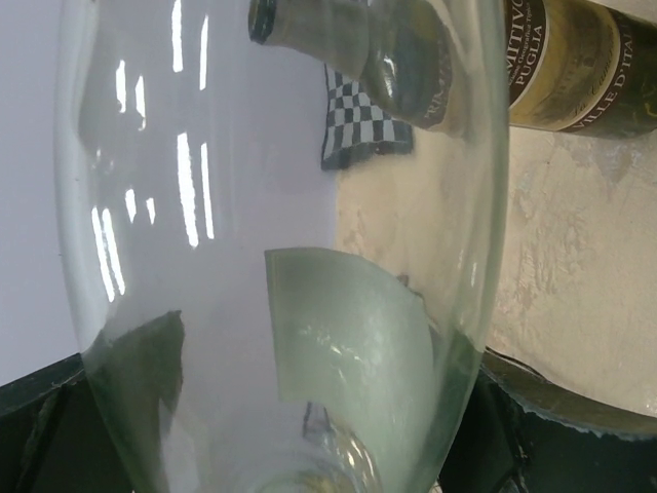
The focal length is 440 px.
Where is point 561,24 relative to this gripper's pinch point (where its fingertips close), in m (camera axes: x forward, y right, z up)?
(0.073, 0.128, 0.135)

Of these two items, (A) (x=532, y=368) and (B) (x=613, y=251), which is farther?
(A) (x=532, y=368)

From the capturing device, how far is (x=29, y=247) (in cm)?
56.8

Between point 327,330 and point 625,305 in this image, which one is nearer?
point 327,330

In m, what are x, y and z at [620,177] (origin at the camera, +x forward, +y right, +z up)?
(0.327, 0.213, 0.051)

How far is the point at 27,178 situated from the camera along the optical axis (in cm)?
55.2

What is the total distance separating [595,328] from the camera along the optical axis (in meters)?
0.346

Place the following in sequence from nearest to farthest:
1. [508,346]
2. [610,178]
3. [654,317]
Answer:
[654,317] < [610,178] < [508,346]

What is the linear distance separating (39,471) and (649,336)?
36.4cm

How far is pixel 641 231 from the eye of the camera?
31.6 centimetres

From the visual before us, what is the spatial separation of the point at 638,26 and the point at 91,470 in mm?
330

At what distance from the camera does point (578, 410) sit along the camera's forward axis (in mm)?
73

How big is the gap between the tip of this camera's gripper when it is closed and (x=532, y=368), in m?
0.315

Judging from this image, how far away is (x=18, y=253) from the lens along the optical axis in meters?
0.564

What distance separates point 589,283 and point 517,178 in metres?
0.113

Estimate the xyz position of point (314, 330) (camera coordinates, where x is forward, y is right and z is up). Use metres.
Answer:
(0.076, -0.002, -0.014)

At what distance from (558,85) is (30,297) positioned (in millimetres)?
643

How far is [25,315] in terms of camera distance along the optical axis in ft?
1.888

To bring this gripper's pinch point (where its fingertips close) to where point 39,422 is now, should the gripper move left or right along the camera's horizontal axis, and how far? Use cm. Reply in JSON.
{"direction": "left", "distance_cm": 3.7}

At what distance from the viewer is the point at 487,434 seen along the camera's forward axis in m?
0.089

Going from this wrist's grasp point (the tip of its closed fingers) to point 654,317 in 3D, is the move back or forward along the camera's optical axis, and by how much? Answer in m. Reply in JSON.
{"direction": "forward", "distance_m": 0.162}

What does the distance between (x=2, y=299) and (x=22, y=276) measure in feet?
0.124

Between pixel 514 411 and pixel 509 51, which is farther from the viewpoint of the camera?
pixel 509 51

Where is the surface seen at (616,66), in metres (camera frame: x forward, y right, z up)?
(0.245, 0.157, 0.098)

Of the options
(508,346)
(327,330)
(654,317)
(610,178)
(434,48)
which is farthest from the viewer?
(508,346)

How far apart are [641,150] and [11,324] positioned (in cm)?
71.4

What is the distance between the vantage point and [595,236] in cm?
34.4
